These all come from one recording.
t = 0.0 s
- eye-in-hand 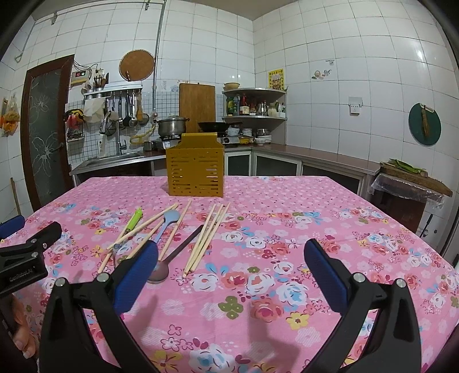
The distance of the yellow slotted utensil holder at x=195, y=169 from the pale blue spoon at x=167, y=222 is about 17.4 centimeters.
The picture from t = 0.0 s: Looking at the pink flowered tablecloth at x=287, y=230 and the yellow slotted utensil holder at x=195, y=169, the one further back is the yellow slotted utensil holder.
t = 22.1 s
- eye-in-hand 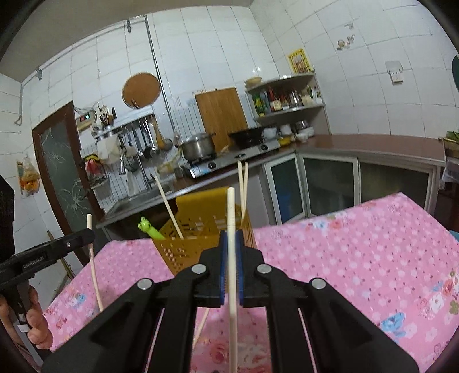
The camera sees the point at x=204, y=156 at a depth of 123.9 centimeters.
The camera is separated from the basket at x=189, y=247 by 24.7 centimeters.
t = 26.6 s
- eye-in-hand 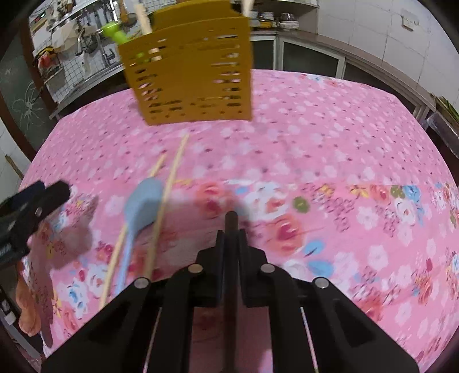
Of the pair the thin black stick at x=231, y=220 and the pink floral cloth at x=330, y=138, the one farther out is the pink floral cloth.
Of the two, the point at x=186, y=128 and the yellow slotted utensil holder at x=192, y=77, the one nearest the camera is the yellow slotted utensil holder at x=192, y=77.
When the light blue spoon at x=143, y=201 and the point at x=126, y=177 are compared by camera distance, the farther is the point at x=126, y=177.
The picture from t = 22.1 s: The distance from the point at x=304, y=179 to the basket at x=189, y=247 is 125.6 centimeters.
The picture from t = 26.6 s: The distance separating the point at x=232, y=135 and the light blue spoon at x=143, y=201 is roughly 11.6 centimeters.
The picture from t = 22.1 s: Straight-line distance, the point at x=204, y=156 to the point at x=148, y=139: 54.7 centimeters.
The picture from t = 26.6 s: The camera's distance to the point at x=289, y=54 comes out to 91.7 centimeters.
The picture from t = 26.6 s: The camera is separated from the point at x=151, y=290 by 6.0 centimeters.
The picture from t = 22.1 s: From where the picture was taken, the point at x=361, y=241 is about 26.8 centimeters away.
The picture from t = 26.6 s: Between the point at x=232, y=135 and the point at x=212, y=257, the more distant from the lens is the point at x=232, y=135.
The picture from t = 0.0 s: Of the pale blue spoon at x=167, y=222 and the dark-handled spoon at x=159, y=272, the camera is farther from the pale blue spoon.
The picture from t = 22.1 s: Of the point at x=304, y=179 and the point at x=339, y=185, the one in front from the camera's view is the point at x=339, y=185.
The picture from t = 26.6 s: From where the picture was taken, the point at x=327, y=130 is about 18.9 centimeters away.
